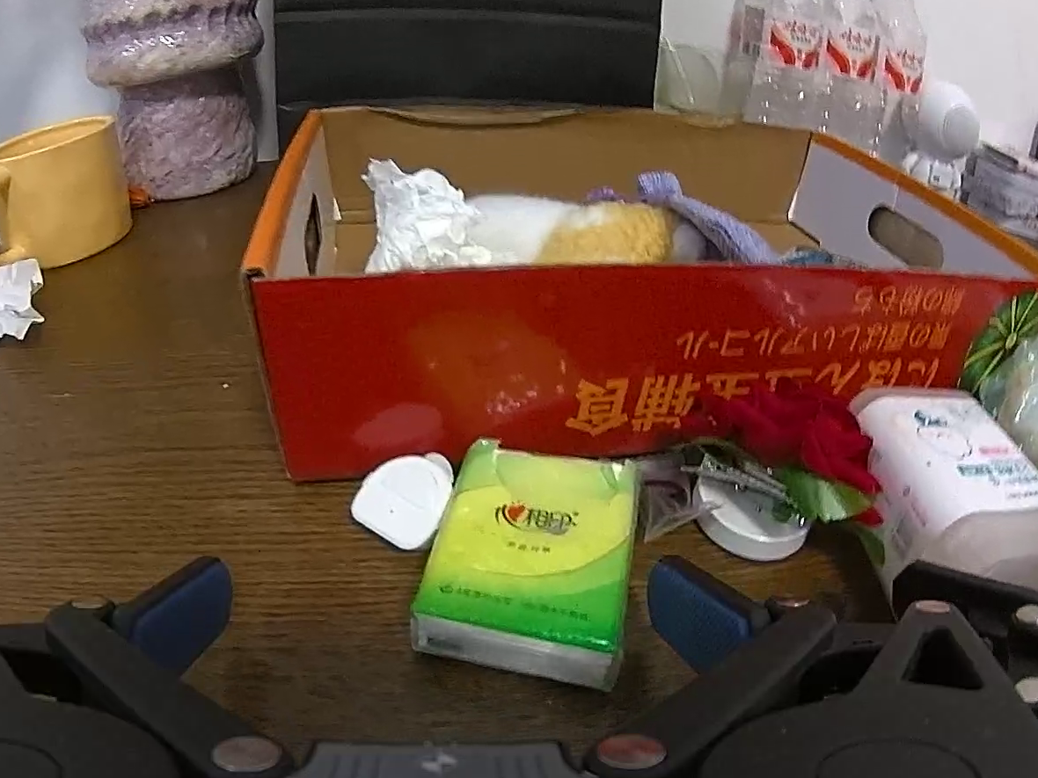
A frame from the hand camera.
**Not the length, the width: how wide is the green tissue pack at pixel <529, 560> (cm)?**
Approximately 4.9 cm

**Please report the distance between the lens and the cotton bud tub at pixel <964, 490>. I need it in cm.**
Approximately 13.5 cm

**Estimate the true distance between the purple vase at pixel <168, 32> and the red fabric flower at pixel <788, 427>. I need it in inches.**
Approximately 16.3 in

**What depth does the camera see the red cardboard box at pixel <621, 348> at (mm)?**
Approximately 178 mm

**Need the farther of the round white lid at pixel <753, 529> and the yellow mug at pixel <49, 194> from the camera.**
The yellow mug

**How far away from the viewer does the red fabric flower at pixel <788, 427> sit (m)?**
Approximately 0.155 m

